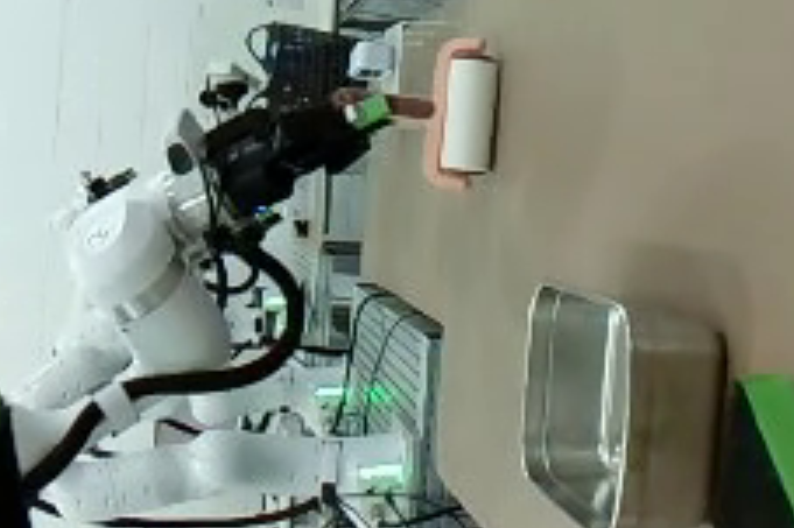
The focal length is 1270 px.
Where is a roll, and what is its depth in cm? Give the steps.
Location: (473, 85)
Opposite edges: (465, 173), (475, 58)
Apparent size = sqrt((475 - 465)^2 + (173 - 58)^2) = 115 px
Real size ≈ 10.5 cm
Depth = focal length * real size / apparent size = 1270 * 10.5 / 115 = 116.0 cm
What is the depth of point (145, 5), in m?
4.07
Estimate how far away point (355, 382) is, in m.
2.90
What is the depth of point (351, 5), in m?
3.59
